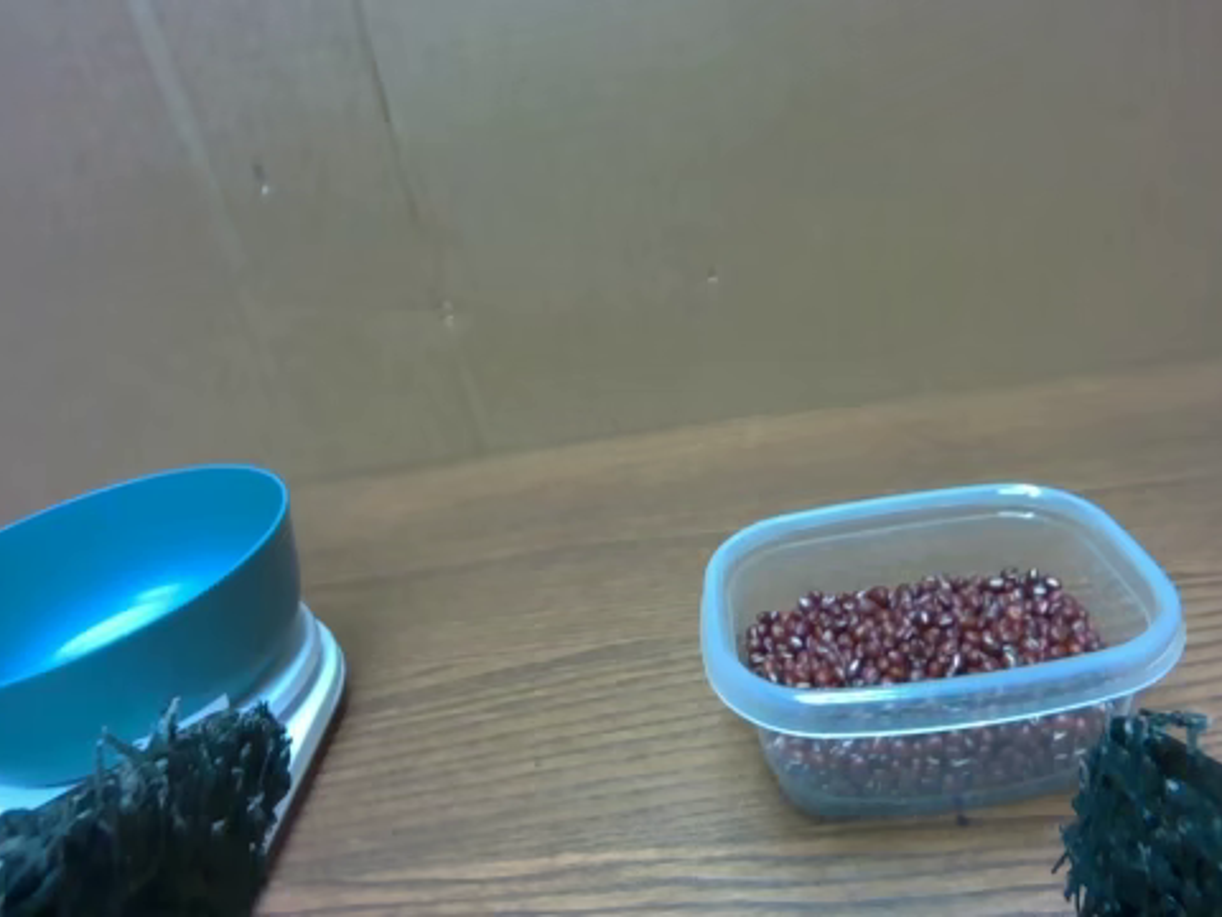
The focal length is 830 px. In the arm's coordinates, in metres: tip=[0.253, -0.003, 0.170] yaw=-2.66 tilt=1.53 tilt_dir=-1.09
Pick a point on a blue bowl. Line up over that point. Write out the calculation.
Blue bowl: at (164, 543)
Where the gripper would land: below the image
Gap right in the image ≈ -0.291 m
Gap up in the image ≈ 0.285 m
Image right, in the arm's axes = (cos(yaw), sin(yaw)) = (cos(-2.66), sin(-2.66)) = (-0.886, -0.463)
Image up, in the arm's axes = (-sin(yaw), cos(yaw)) = (0.463, -0.886)
Move = gap right × image right + gap up × image up = -0.291 × (-0.886, -0.463) + 0.285 × (0.463, -0.886) = (0.390, -0.118) m
New position = tip + move = (0.253, -0.003) + (0.390, -0.118) = (0.643, -0.121) m
Length of the move = √(0.390² + (-0.118)²) = 0.407 m
Lined up to begin with (within 0.02 m)? 0.407 ≥ 0.02, so no
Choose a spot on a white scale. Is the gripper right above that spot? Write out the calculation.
White scale: at (304, 689)
Where the gripper would land: below the image
Gap right in the image ≈ -0.201 m
Gap up in the image ≈ 0.214 m
Image right, in the arm's axes = (cos(yaw), sin(yaw)) = (cos(-2.66), sin(-2.66)) = (-0.886, -0.463)
Image up, in the arm's axes = (-sin(yaw), cos(yaw)) = (0.463, -0.886)
Move = gap right × image right + gap up × image up = -0.201 × (-0.886, -0.463) + 0.214 × (0.463, -0.886) = (0.277, -0.097) m
New position = tip + move = (0.253, -0.003) + (0.277, -0.097) = (0.530, -0.100) m
Length of the move = √(0.277² + (-0.097)²) = 0.293 m
Lined up (within 0.02 m)? 0.293 ≥ 0.02, so no
